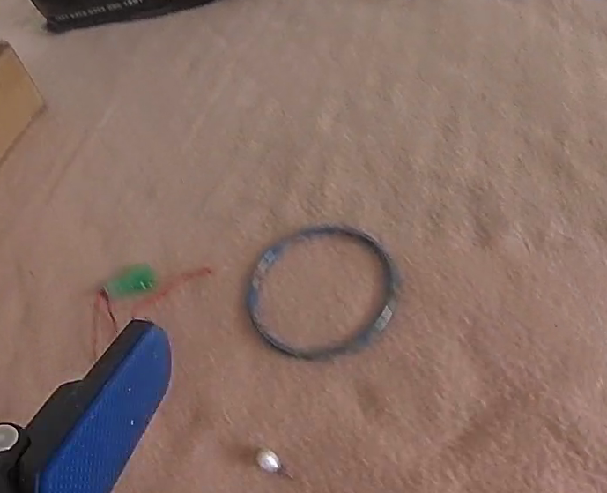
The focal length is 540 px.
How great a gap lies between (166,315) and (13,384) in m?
0.105

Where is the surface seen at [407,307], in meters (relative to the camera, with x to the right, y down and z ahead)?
(0.046, 0.028, 0.242)

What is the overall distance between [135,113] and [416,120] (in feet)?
0.671

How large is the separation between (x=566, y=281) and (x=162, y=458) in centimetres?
20.1

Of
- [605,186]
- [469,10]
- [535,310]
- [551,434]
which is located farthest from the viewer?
[469,10]

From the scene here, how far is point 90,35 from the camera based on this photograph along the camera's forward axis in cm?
47.2

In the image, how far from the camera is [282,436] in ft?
0.738

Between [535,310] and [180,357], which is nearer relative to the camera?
[535,310]

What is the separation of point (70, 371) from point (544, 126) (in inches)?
11.58

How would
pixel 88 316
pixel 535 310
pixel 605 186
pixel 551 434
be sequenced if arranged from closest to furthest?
pixel 551 434 → pixel 535 310 → pixel 605 186 → pixel 88 316

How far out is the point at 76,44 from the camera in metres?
0.469

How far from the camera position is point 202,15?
1.438 ft

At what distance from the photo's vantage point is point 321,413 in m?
0.226

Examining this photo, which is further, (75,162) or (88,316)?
(75,162)

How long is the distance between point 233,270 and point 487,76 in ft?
0.639

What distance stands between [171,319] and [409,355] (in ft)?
0.392

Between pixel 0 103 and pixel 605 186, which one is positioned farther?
pixel 0 103

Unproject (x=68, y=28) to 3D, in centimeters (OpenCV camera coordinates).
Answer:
(-25.1, -21.1, 49.0)

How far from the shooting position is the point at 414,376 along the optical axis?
22.4 cm

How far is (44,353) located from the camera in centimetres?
27.6

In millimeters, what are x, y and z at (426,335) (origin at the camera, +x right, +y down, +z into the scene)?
(53, 40, 232)

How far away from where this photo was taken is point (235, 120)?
343mm

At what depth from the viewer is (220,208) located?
0.994ft
